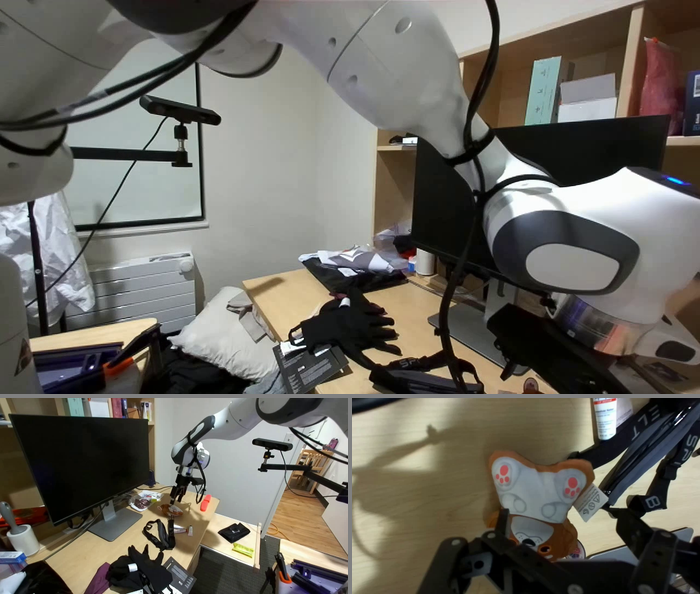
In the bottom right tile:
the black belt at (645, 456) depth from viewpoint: 0.263m.
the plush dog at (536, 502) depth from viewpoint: 0.184m.
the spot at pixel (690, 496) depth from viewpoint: 0.356m.
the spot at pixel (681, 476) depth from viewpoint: 0.325m.
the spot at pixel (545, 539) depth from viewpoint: 0.201m.
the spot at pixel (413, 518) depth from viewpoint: 0.219m.
